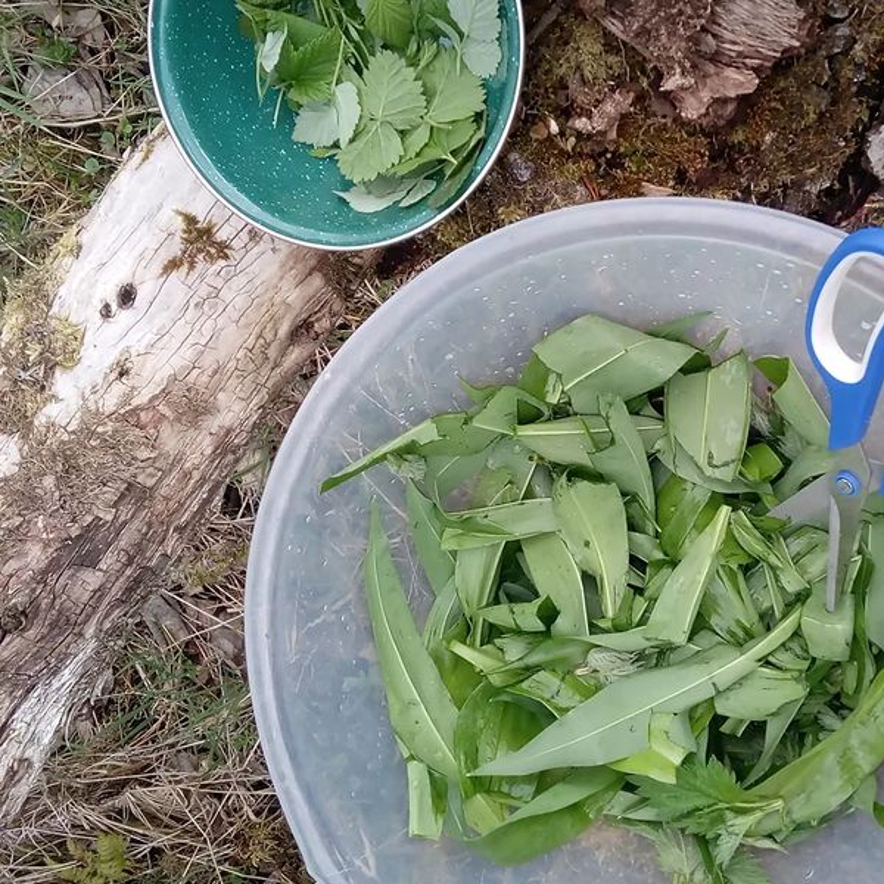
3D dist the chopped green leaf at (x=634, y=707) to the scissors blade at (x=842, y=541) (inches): 4.8
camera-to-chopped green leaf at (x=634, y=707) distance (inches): 29.2
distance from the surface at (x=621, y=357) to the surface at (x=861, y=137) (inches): 6.6
